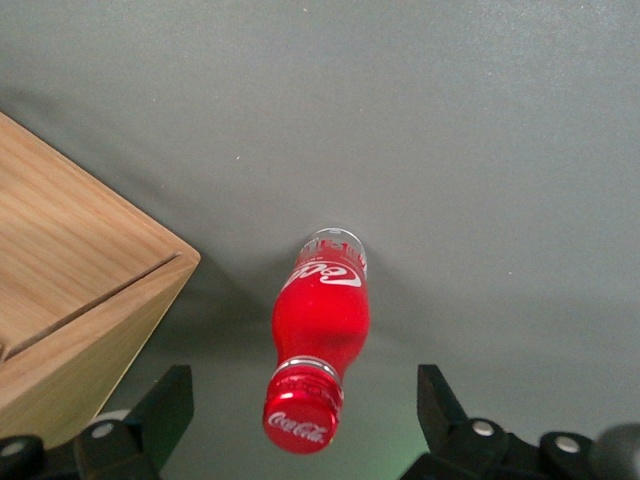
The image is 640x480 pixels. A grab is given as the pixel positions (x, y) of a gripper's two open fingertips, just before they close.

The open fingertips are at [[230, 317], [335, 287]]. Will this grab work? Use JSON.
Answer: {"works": false, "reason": "misses"}

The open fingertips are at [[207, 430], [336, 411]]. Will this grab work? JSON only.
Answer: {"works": false, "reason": "slips"}

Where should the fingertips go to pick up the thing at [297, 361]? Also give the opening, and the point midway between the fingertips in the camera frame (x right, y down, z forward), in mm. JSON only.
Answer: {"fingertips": [[240, 380], [377, 353]], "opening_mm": 58, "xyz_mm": [-7, 52, 157]}

